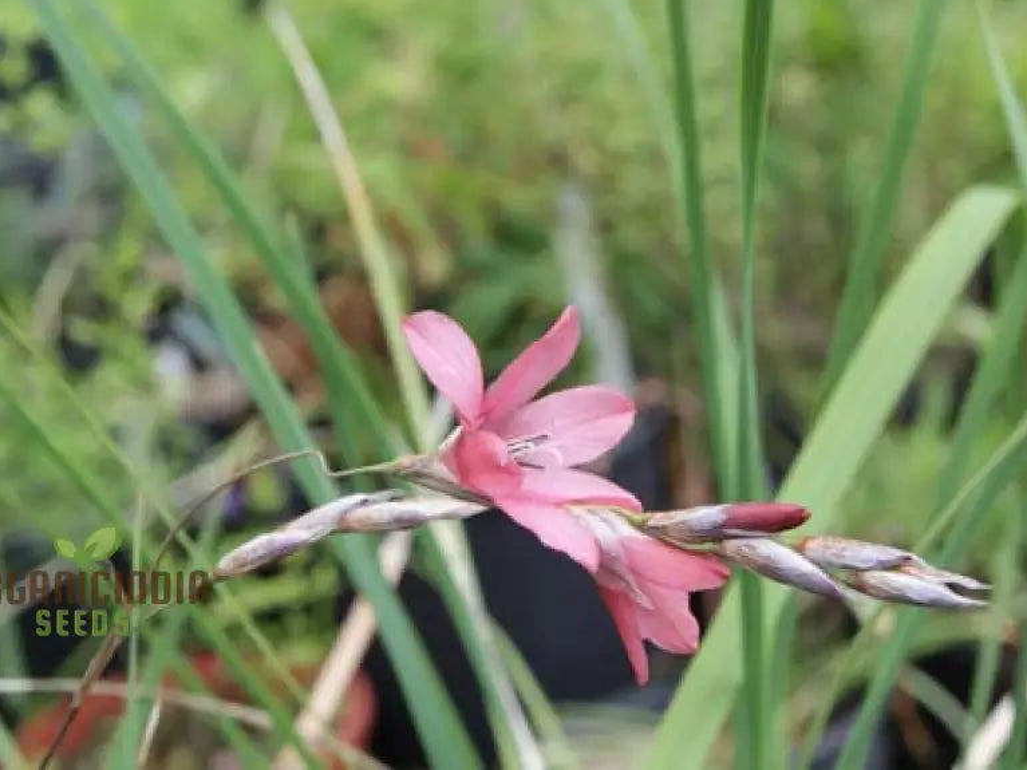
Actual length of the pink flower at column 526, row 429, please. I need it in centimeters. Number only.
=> 4.1
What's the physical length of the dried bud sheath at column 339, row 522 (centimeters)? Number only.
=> 3.5
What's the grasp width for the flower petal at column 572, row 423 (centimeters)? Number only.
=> 1.1
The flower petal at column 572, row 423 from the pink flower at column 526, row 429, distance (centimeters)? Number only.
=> 0.7
